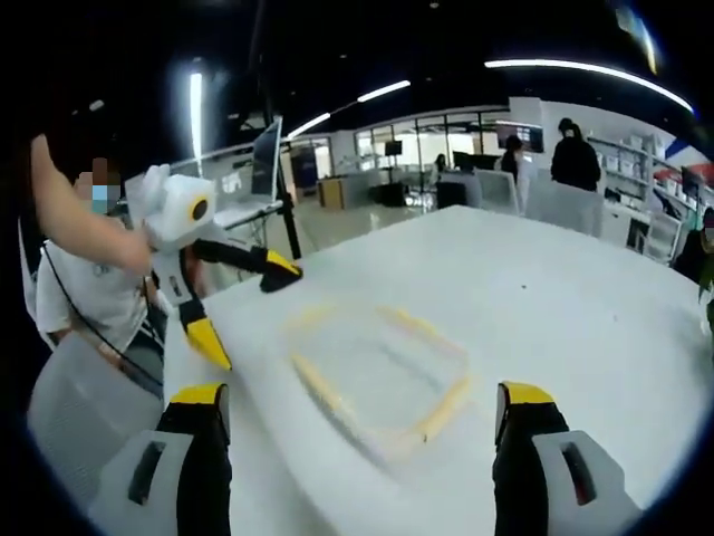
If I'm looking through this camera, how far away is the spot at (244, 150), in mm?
4250 millimeters
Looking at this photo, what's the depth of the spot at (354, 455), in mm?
170 millimeters
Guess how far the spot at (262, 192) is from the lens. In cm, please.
65.4 centimeters
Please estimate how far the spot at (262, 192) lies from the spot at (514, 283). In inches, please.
28.0 inches
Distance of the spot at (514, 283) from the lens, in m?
0.388 meters
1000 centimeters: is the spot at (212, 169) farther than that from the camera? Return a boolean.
false
